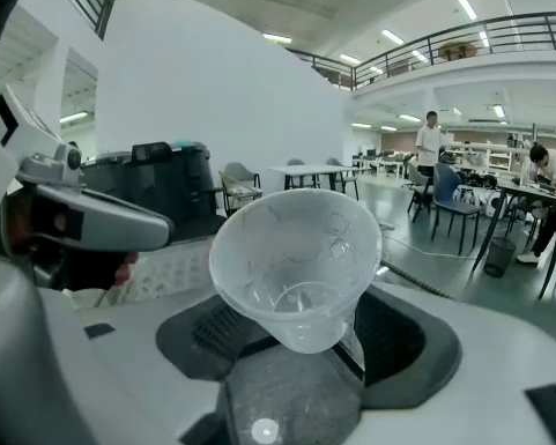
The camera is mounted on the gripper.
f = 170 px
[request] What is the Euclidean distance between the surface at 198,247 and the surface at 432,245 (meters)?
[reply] 1.971 meters
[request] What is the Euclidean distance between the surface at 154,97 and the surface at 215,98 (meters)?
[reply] 0.786 meters
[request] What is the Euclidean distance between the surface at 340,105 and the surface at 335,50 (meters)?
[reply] 4.499 meters
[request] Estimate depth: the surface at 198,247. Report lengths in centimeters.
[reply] 48.8 centimeters
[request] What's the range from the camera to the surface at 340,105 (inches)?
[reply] 102.3 inches
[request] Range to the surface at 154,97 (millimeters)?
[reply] 1622 millimeters
